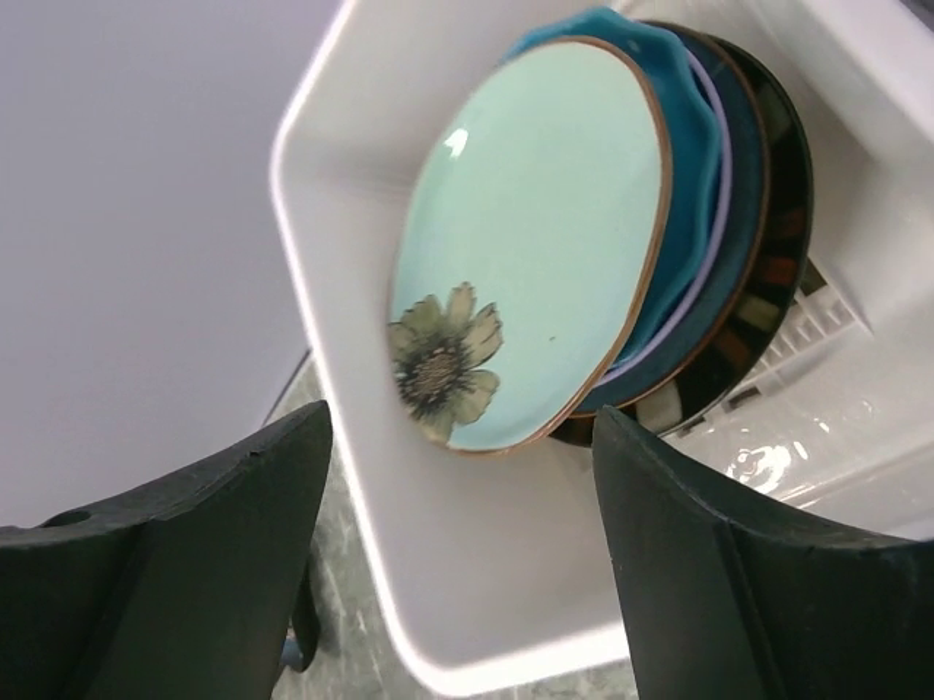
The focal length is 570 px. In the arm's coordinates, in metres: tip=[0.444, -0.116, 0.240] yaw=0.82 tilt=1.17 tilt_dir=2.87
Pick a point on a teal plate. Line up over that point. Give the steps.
Teal plate: at (543, 193)
Spot straight below the gripper: (770, 406)
Error right in the image ~ -0.059 m
Error up in the image ~ 0.100 m
Image right, in the arm's axes = (cos(yaw), sin(yaw)) = (cos(0.82), sin(0.82)) = (0.682, 0.731)
Image up, in the arm's axes = (-sin(yaw), cos(yaw)) = (-0.731, 0.682)
Move = error right * image right + error up * image up = -0.059 * (0.682, 0.731) + 0.100 * (-0.731, 0.682) = (-0.113, 0.025) m
Goal = tip + move = (0.444, -0.116) + (-0.113, 0.025) = (0.331, -0.091) m
Length of the move = sqrt((-0.113)**2 + 0.025**2) = 0.116 m
Lined up before the move (within 0.02 m)? 0.116 >= 0.02, so no
